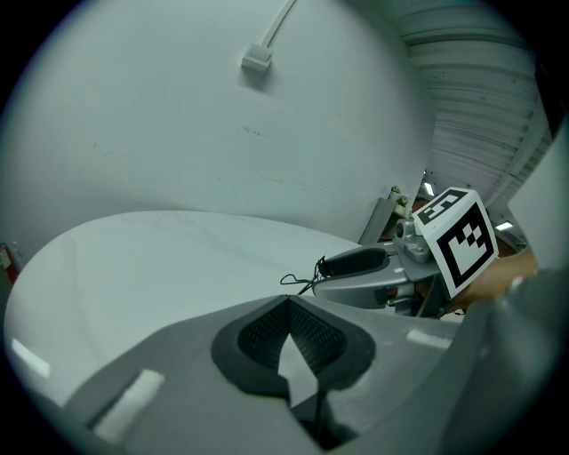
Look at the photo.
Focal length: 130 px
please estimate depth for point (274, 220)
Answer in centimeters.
59.3
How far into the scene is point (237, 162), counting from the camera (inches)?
16.7
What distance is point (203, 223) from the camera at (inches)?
14.8
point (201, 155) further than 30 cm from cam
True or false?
true
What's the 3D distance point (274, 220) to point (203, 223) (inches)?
11.8
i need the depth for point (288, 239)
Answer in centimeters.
45.2
